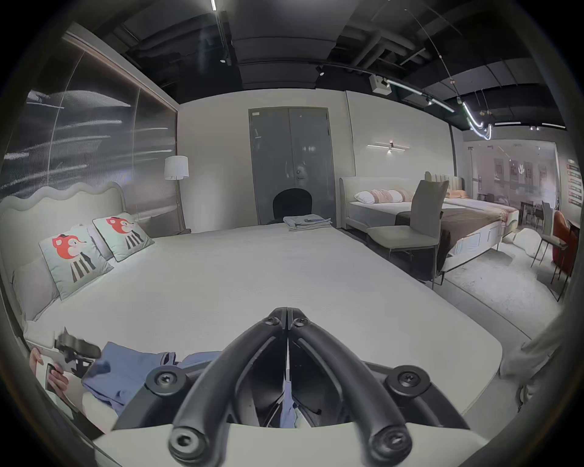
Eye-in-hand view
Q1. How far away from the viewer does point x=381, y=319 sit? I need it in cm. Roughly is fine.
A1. 33cm

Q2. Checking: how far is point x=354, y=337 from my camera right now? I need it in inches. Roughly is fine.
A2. 11in

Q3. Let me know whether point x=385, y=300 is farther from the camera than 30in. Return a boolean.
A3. false

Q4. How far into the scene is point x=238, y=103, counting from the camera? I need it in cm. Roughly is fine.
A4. 244cm

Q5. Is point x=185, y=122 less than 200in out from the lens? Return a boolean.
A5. true

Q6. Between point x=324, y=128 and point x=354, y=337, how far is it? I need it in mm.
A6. 3317mm

